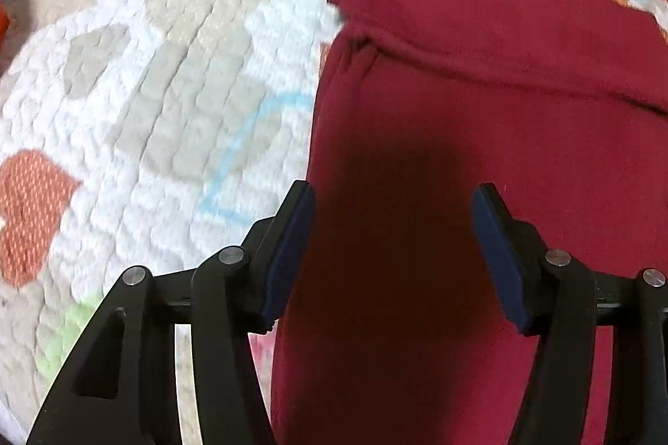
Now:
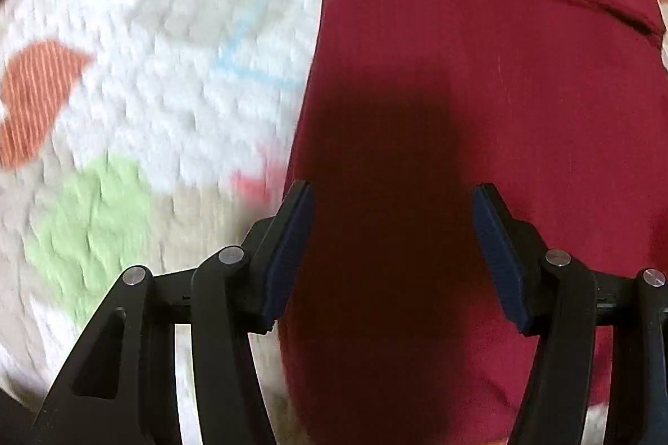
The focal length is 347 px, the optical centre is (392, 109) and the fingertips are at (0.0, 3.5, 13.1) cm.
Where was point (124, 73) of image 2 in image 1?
[110, 203]
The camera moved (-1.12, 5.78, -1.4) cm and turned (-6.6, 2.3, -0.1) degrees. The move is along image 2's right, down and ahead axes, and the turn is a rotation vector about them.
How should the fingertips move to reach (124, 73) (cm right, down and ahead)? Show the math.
Match in image 1: (110, 203)
Lens distortion: too large to triangulate
Depth by eye ~ 15.7 cm
Right of the camera ~ -15.6 cm
Down from the camera ~ -2.1 cm
Offset = (right, down, depth) - fingertips = (-15.6, -2.1, 15.7) - (0.0, 3.5, 13.1) = (-15.6, -5.6, 2.6) cm
Between the fingers? no
